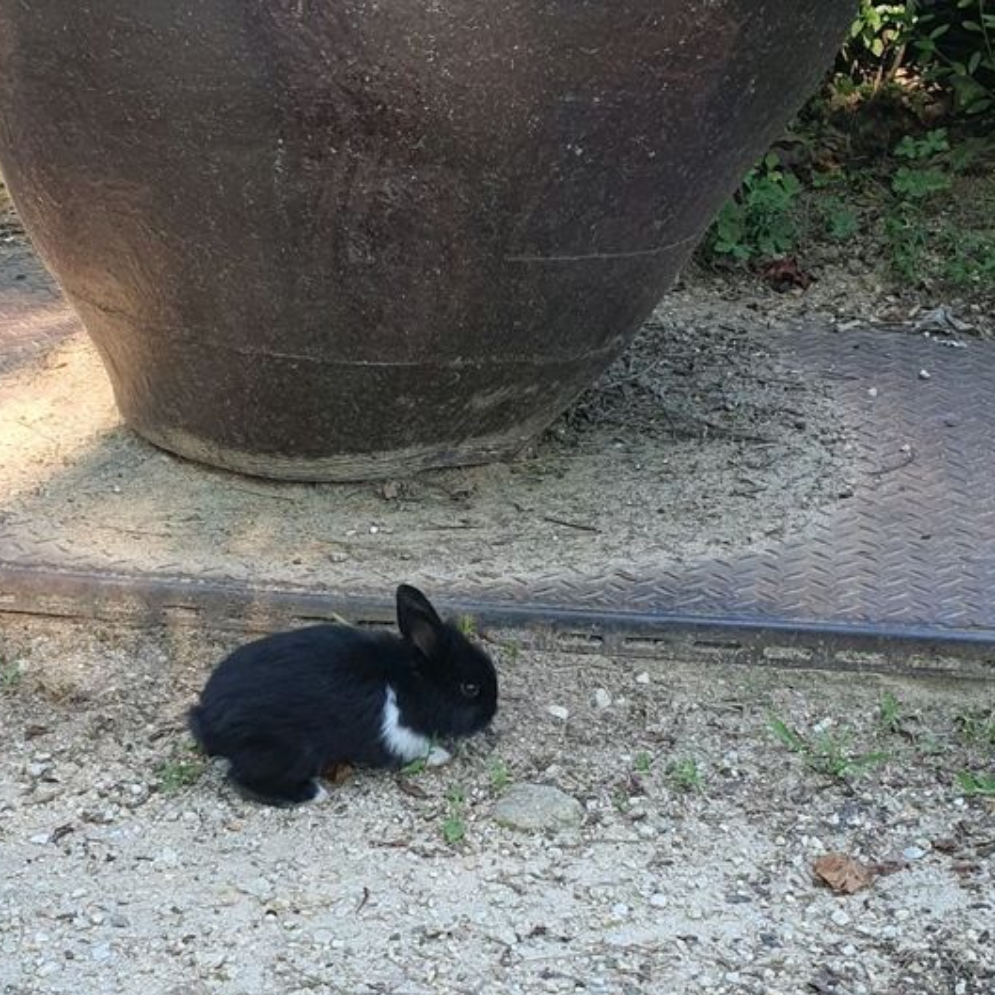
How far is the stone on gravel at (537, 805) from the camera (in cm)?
311.1
